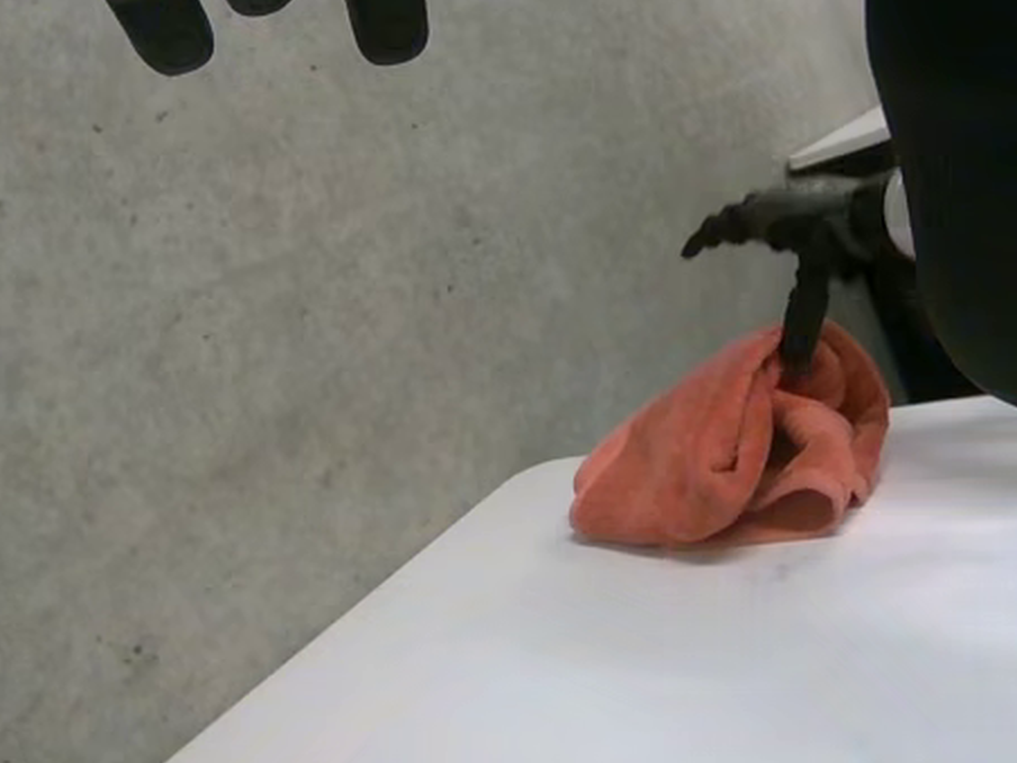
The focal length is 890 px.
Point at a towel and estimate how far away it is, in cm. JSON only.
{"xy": [736, 460], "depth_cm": 57.1}
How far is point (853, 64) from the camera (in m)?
2.213
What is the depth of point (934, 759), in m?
0.354
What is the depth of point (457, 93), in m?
1.026
